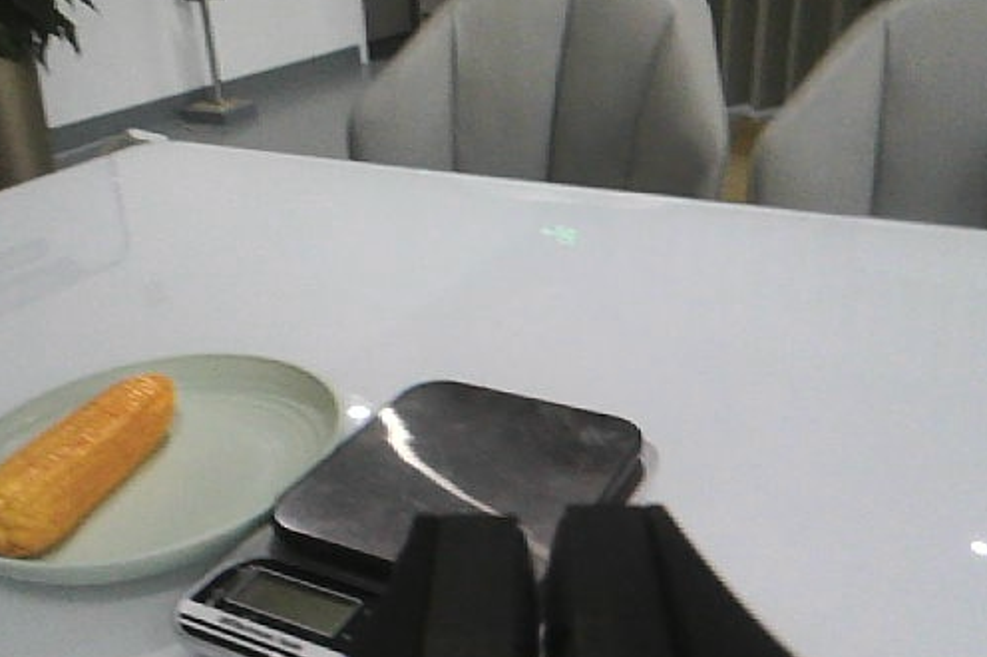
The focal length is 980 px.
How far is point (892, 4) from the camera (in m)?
1.098
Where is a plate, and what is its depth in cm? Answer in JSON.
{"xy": [255, 417], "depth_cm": 56.6}
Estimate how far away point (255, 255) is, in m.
0.829
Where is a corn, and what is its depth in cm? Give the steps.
Pixel: (30, 504)
Edge pixels: (46, 430), (104, 499)
Size in the image = √((104 − 46)² + (499 − 430)²) = 90 px
True size ≈ 4.3 cm
Distance = focal length × true size ÷ size in the image = 980 × 4.3 ÷ 90 = 46.8 cm
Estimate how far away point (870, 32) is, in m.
1.085
